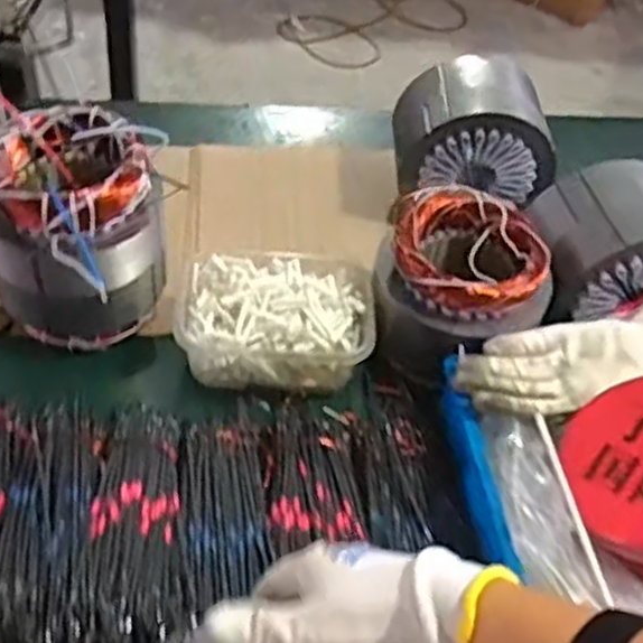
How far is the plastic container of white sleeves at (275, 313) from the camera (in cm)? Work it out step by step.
Opposite edges: (173, 323), (375, 323)
Actual size: about 18.1 cm
Size in pixels = 375 - 173 = 202 px
Focal length: about 840 px
Depth = focal length * actual size / size in pixels = 840 * 18.1 / 202 = 75.3 cm
